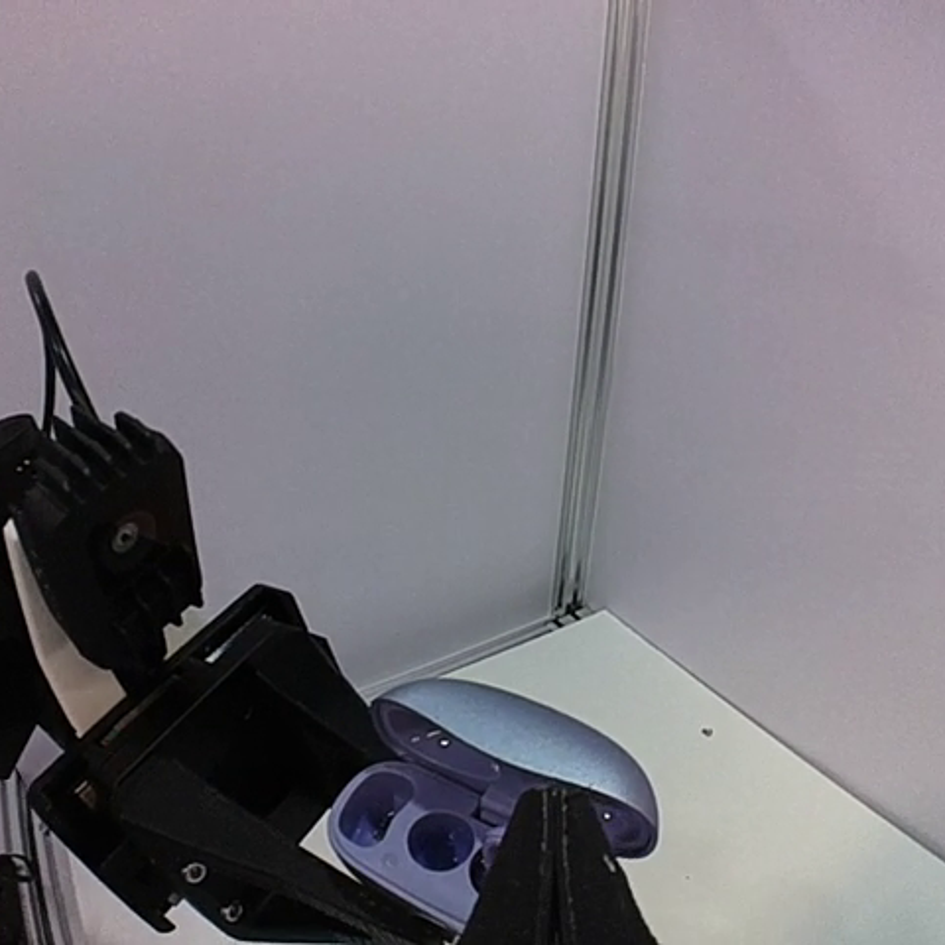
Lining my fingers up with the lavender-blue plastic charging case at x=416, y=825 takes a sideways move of 0.026 metres to the left.
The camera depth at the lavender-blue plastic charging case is 0.117 metres.
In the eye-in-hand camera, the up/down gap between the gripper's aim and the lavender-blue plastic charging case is 0.025 metres down.
